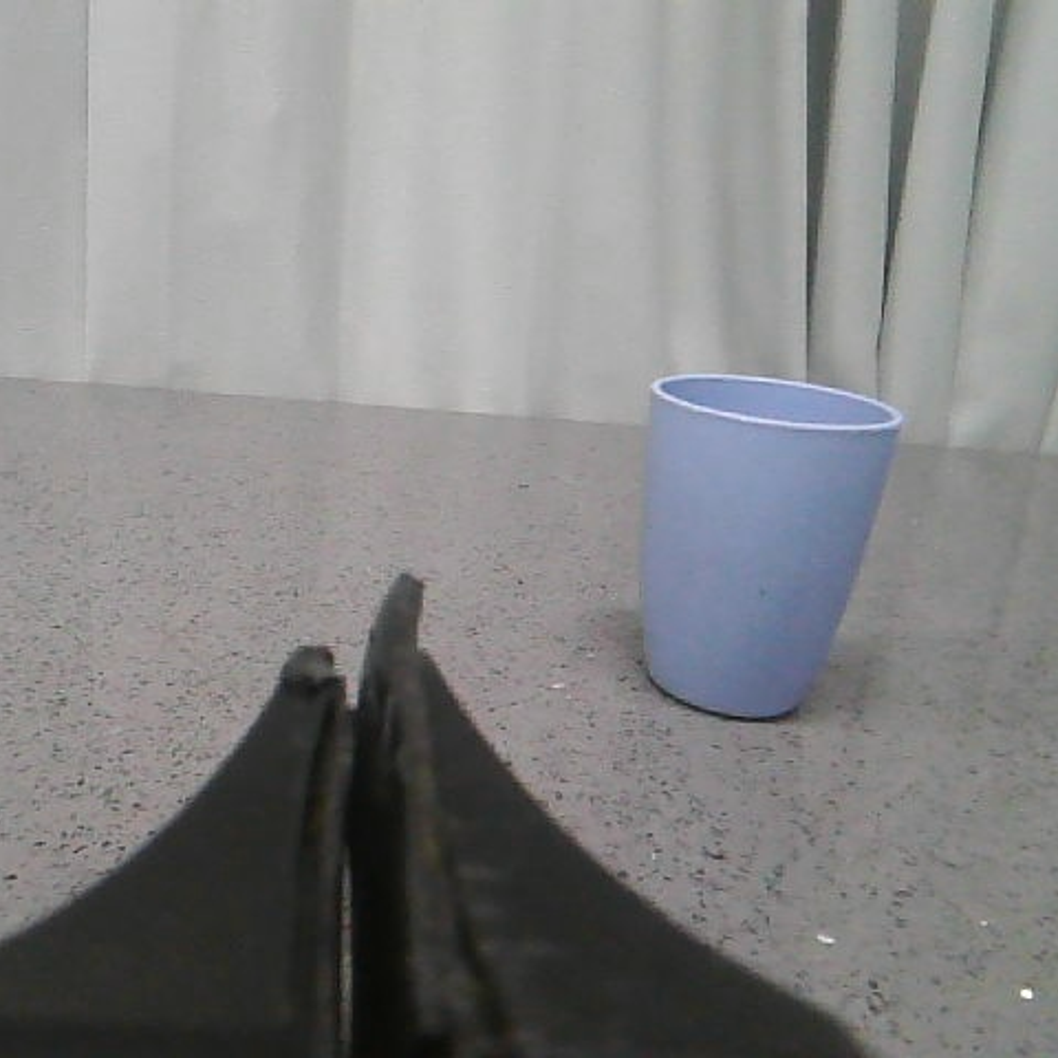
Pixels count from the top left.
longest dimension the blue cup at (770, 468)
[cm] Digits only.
12.1

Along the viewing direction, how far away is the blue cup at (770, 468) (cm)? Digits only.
33.2

